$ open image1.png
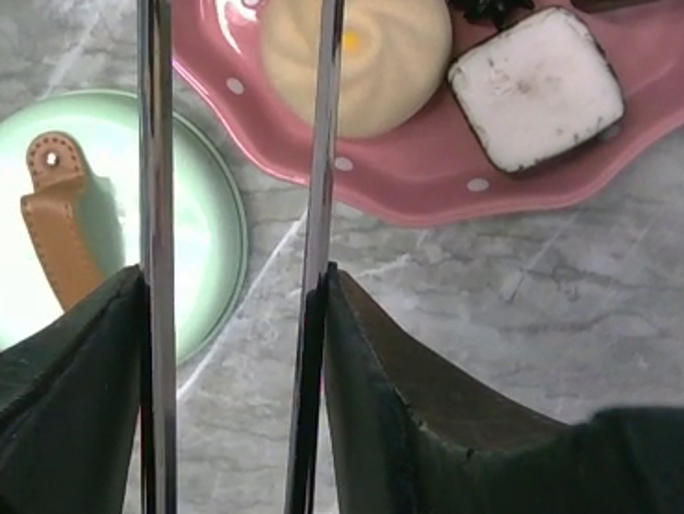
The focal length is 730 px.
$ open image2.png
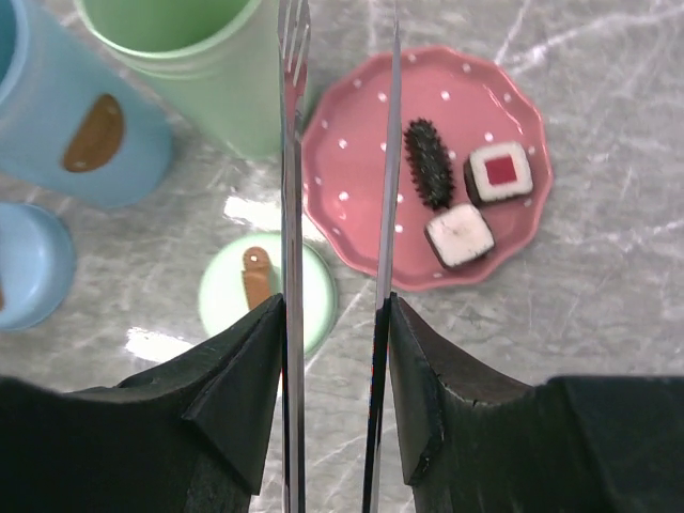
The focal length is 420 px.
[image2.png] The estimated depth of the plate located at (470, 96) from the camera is 13.6 inches.
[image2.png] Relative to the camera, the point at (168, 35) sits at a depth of 11.7 inches.
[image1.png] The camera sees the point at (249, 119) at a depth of 9.3 inches.
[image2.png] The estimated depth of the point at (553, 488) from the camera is 1.3 inches.
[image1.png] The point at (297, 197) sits 10.3 inches from the camera.
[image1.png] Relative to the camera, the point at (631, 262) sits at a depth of 10.2 inches.
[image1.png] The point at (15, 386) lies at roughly 3.3 inches from the camera.
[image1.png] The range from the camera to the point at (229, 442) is 11.1 inches.
